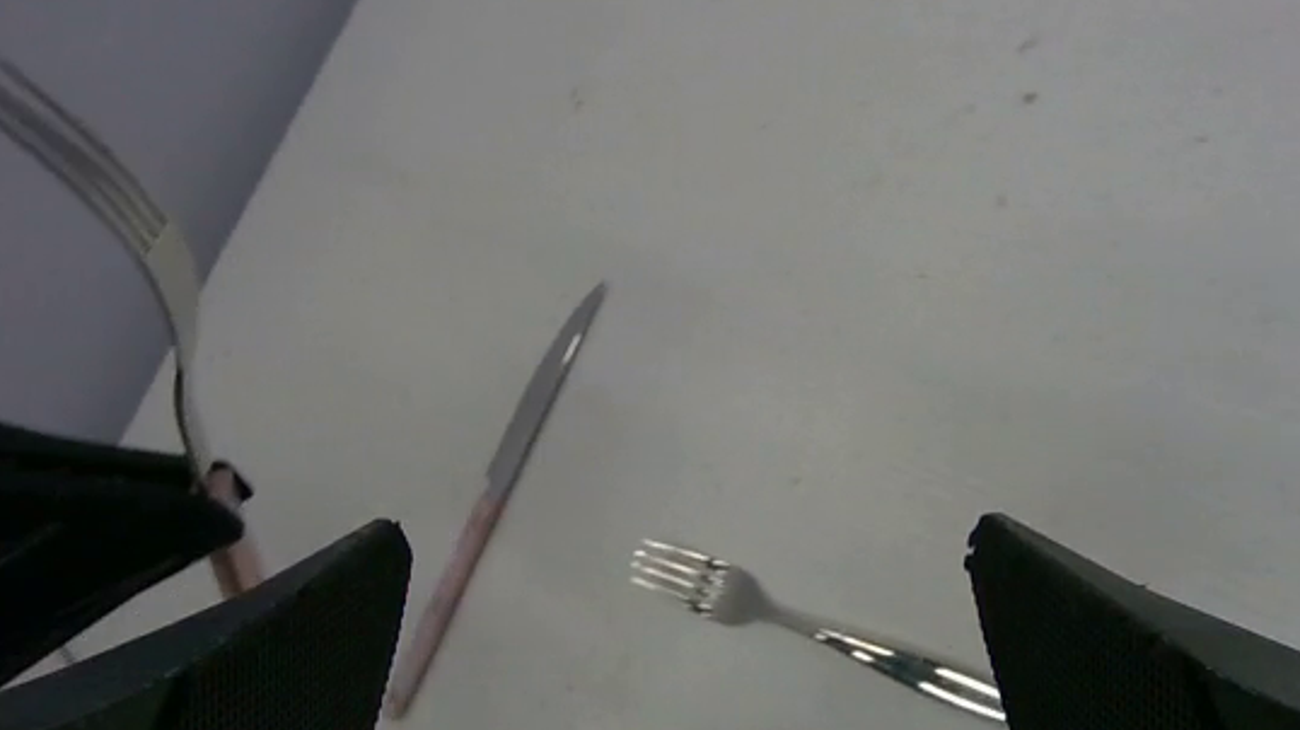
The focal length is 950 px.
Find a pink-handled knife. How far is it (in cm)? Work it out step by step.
Pixel: (549, 373)
Edges: (388, 717), (587, 295)
Size in the image = √((587 - 388)² + (717 - 295)²) = 467 px
Physical size ≈ 22.8 cm
Depth = focal length · physical size / size in the image = 950 · 22.8 / 467 = 46.4 cm
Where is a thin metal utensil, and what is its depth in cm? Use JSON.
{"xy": [721, 591], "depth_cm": 38.3}
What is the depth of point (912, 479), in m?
0.36
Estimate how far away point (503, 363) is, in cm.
50.0
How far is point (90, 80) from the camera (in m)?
0.66
